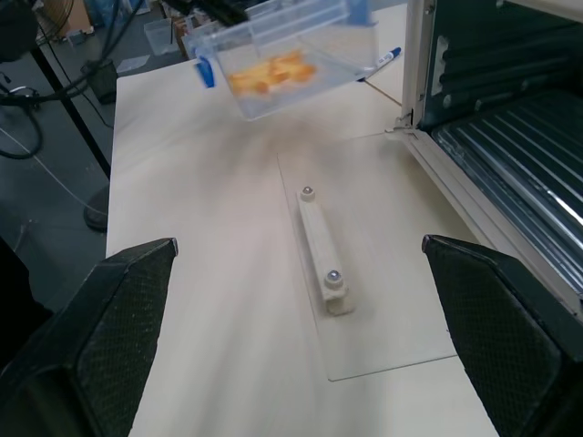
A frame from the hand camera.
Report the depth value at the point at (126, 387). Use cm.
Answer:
The camera is 6.9 cm from the point at (126, 387).
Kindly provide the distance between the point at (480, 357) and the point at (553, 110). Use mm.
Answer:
Just about 368 mm.
